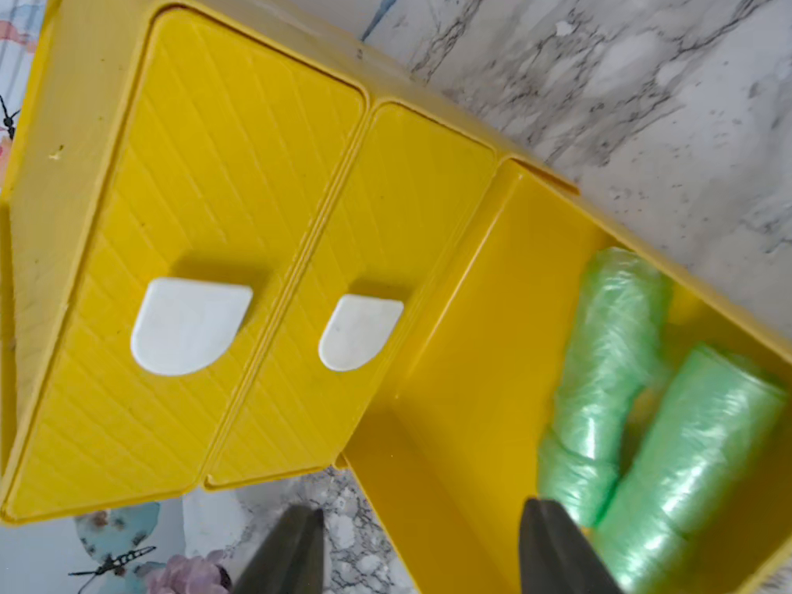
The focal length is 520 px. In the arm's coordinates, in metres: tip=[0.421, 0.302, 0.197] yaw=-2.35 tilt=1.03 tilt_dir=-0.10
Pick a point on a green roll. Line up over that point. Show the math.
Green roll: at (719, 413)
Spot straight below the gripper: (704, 466)
Offset right in the picture ~ 0.007 m
Offset up in the picture ~ 0.018 m
Picture right, in the arm's axes = (cos(yaw), sin(yaw)) = (cos(-2.35), sin(-2.35)) = (-0.703, -0.711)
Picture up, in the arm's axes = (-sin(yaw), cos(yaw)) = (0.711, -0.703)
Move = offset right * picture right + offset up * picture up = 0.007 * (-0.703, -0.711) + 0.018 * (0.711, -0.703) = (0.008, -0.018) m
Goal = tip + move = (0.421, 0.302) + (0.008, -0.018) = (0.429, 0.284) m
Length of the move = sqrt(0.008**2 + (-0.018)**2) = 0.01970 m
Lined up before moving (within 0.02 m)? 0.01970 < 0.02, so yes
